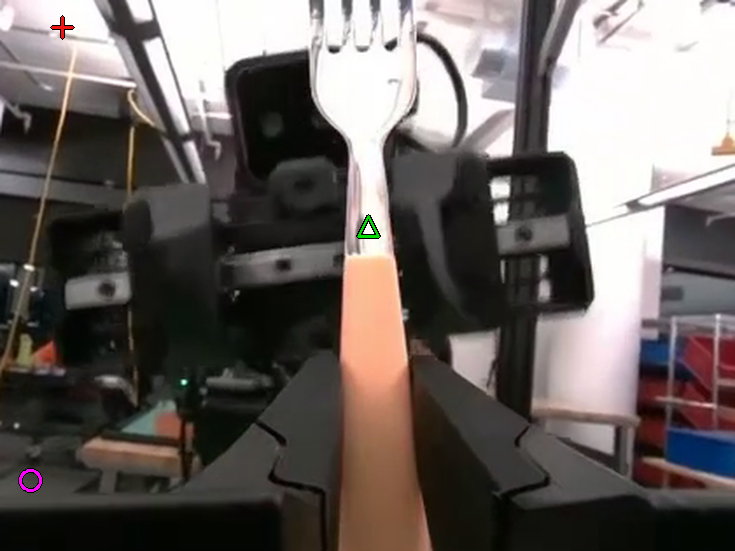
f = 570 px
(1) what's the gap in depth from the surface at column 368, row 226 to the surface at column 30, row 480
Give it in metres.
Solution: 3.39 m.
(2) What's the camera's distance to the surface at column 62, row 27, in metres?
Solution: Around 3.48 m.
